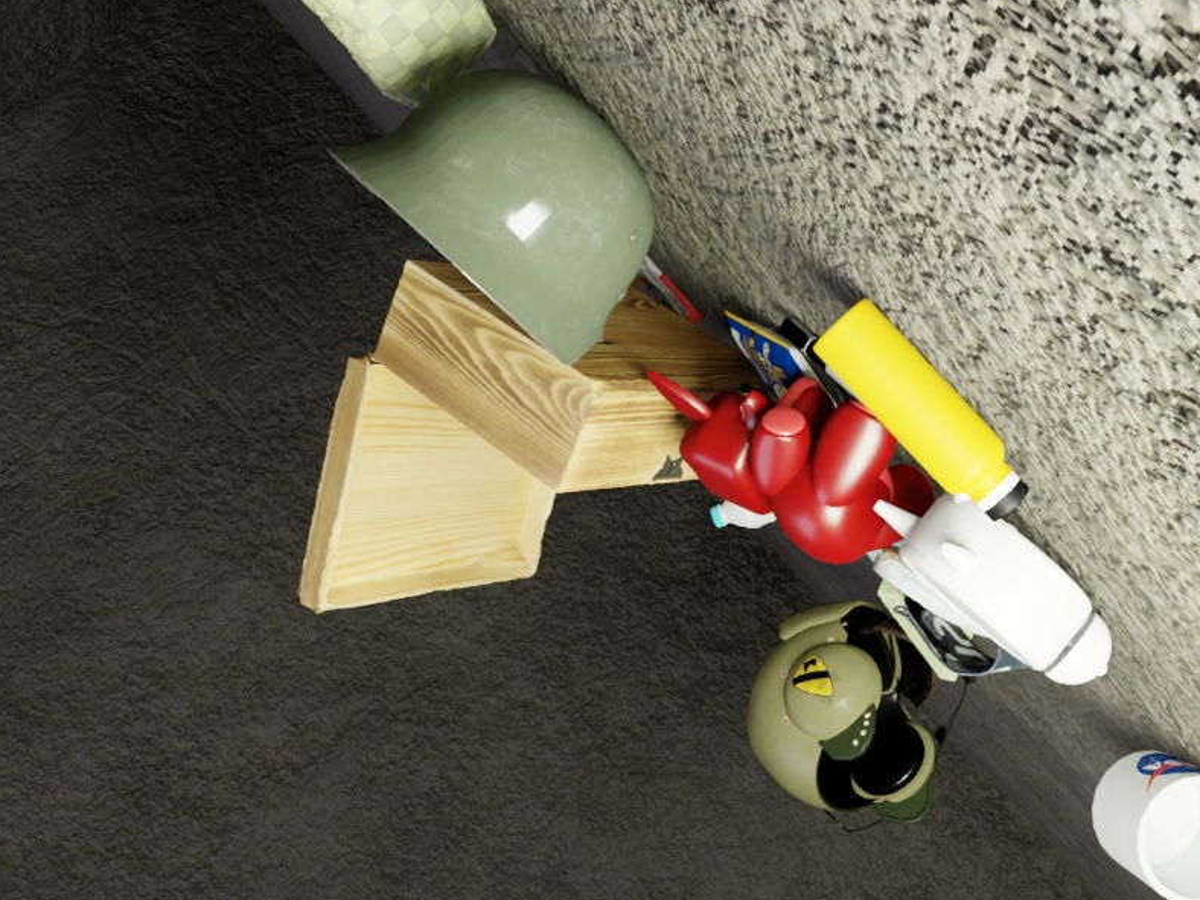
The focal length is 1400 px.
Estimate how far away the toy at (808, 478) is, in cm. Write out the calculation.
Endpoints: (649, 372), (922, 515)
Physical size ≈ 23.3 cm
Apparent size = √((922 - 649)² + (515 - 372)²) = 308 px
Depth = focal length × physical size / apparent size = 1400 × 23.3 / 308 = 105.9 cm
